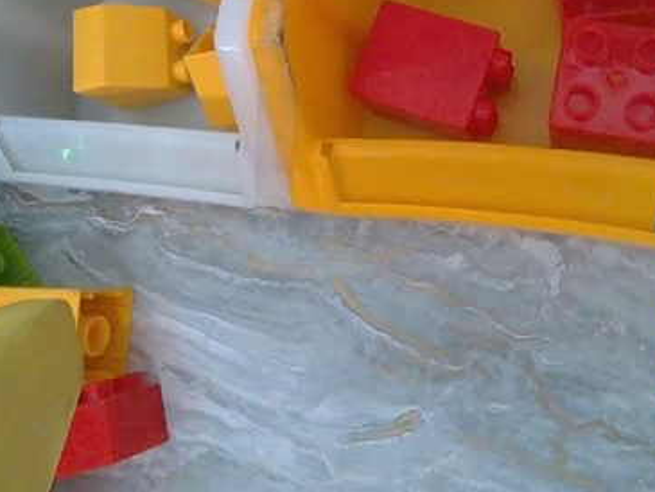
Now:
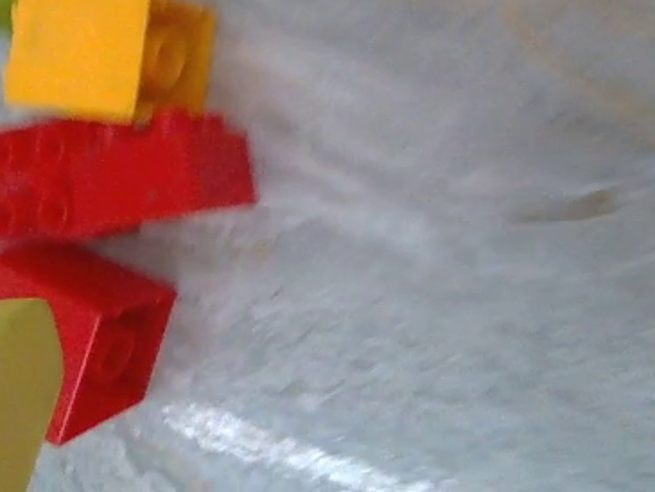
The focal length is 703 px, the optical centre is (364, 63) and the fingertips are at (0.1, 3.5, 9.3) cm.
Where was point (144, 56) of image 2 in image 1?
[79, 337]
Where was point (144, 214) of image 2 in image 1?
[81, 468]
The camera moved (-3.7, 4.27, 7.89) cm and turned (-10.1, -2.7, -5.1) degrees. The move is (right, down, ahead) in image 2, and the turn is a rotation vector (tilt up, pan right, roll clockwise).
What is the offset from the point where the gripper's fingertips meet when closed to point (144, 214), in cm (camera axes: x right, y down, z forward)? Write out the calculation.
In image 1: (81, 468)
Lens distortion: small
Corrected for the turn = (81, 468) rotated by (10.1, 2.7, 5.1) degrees = (112, 289)
Parallax in y = 289 − 214 = 75 px
Pixels from centre = 289 − 63 = 226 px
Depth = (focal length × move down − pixels from centre × move ahead) ÷ parallax = (703 × 4.27 − 226 × 7.89) ÷ 75 = (3001.81 − 1783.14) ÷ 75 = 1218.67 ÷ 75 = 16.2 cm
Right of the camera = (x − centre x) × depth ÷ focal length = (144 − 364) × 16.2 ÷ 703 = -5.1 cm
Down from the camera = (y − centre y) × depth ÷ focal length = (214 − 63) × 16.2 ÷ 703 = 3.5 cm
From the fingertips = (right, down, depth) − fingertips = (-5.1, 3.5, 16.2) − (0.1, 3.5, 9.3) = (-5.2, 0.0, 6.9) cm
Between the fingers? no
